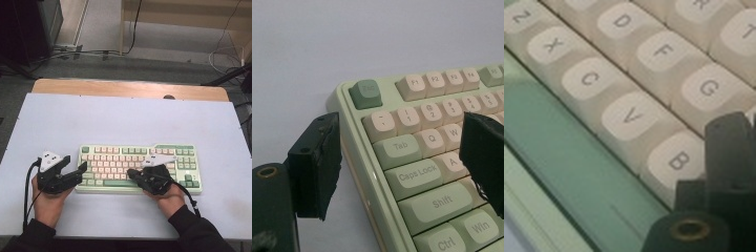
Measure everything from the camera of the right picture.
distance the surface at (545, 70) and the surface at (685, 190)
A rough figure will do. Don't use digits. seven centimetres
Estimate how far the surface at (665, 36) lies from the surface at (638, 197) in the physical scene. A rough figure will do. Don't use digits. five centimetres
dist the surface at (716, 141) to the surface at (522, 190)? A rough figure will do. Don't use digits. six centimetres
